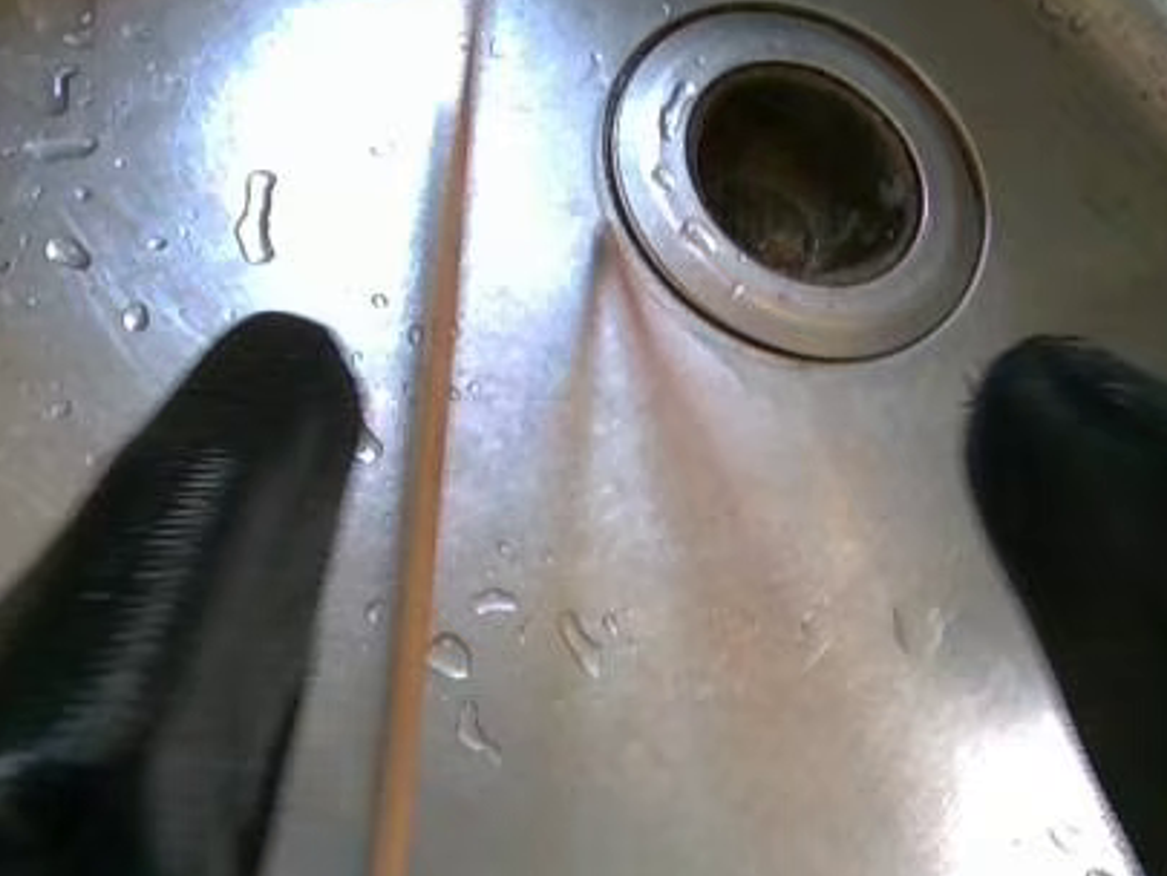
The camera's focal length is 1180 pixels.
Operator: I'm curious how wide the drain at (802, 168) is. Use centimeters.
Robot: 10.0 cm
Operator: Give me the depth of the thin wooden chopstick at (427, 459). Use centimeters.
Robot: 24.2 cm
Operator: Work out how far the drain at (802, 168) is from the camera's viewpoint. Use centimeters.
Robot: 29.8 cm
